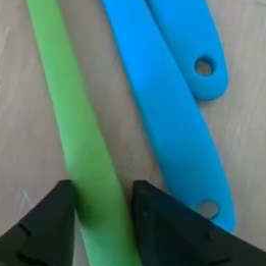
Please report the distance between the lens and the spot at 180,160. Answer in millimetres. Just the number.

114

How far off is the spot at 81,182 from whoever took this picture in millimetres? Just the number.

106

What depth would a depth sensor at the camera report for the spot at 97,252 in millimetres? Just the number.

105

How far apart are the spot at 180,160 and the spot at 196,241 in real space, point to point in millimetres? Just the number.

46

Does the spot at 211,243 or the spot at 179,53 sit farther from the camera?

spot at 179,53

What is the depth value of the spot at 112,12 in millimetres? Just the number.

118

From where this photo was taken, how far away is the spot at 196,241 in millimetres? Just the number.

69

